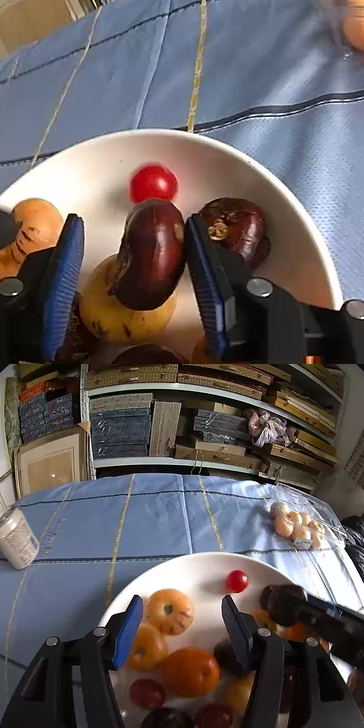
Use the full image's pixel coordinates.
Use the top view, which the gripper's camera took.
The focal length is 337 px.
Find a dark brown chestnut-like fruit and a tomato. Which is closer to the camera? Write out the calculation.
Dark brown chestnut-like fruit: pixel (151, 261), depth ≈ 10.5 cm
Tomato: pixel (153, 183), depth ≈ 18.0 cm
Depths: 10.5 < 18.0
Answer: dark brown chestnut-like fruit
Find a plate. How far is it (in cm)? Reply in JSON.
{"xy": [288, 199], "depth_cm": 12.9}
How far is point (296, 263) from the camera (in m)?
0.119
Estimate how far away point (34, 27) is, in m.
1.256
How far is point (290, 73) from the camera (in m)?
0.215
